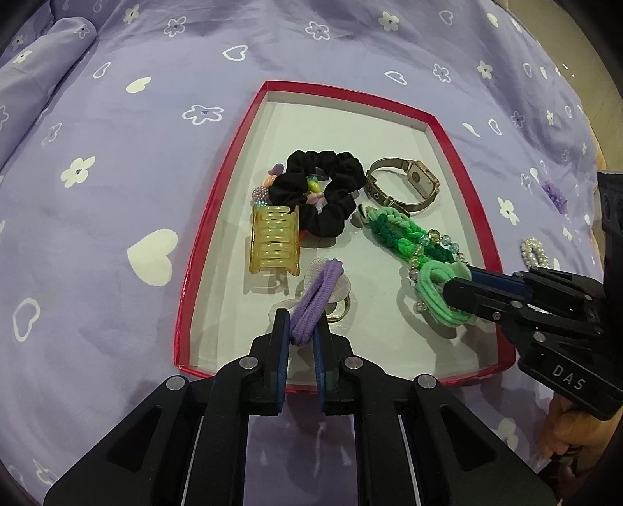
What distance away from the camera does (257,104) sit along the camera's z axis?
203 mm

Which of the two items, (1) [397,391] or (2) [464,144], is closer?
(1) [397,391]

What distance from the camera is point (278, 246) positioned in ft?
0.41

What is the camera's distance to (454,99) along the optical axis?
11.32 inches

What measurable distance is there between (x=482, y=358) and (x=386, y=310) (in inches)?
3.69

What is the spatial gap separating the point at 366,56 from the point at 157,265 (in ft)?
1.31

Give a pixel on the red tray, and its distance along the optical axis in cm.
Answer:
(218, 218), 15.0 cm

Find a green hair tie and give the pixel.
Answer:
[432, 284]

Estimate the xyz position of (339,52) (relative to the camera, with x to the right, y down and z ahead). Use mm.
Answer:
(59, -309, 263)

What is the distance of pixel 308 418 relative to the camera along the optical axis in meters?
0.11

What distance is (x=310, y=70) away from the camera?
0.814ft

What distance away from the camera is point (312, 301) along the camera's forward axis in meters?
0.11

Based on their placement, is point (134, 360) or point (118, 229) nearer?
point (134, 360)

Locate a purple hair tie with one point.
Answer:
(314, 299)

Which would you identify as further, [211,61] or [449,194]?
[211,61]

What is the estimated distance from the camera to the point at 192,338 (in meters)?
0.12

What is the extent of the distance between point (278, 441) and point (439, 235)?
170 millimetres

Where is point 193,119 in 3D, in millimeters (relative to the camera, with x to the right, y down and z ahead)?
(-104, -133, 190)

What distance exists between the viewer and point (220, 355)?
12.1cm

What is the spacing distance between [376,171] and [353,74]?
0.18m
